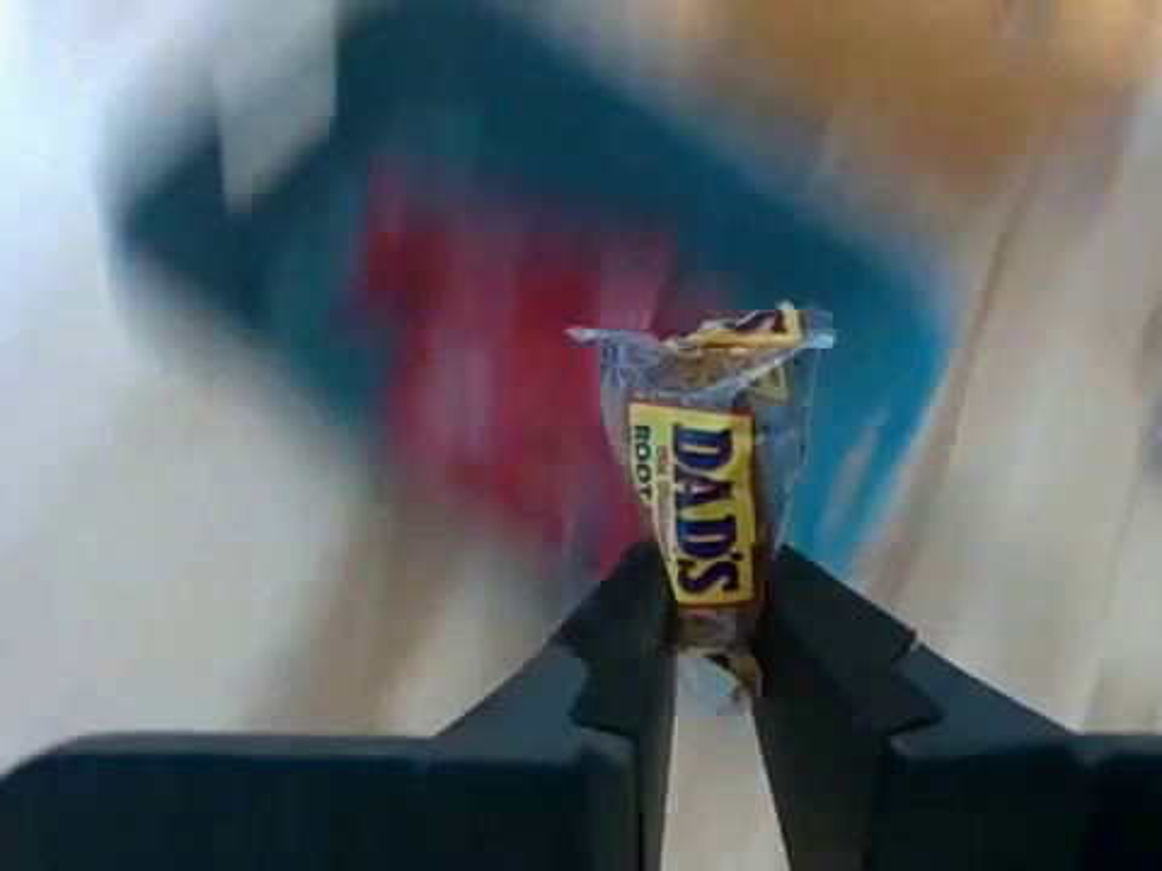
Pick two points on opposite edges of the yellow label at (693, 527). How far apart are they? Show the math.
True span ≈ 2.2 cm
Opposite edges: (693, 410), (693, 606)
Span in pixels = 606 − 410 = 196 px
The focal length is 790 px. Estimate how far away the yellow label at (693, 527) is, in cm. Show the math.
Distance from the camera = focal length × true span ÷ span in pixels = 790 × 2.2 ÷ 196 = 8.9 cm
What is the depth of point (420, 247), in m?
0.287
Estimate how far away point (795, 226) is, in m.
0.325
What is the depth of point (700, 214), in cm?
31.7
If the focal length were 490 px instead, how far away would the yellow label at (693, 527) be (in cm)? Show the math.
Distance from the camera = focal length × true span ÷ span in pixels = 490 × 2.2 ÷ 196 = 5.5 cm
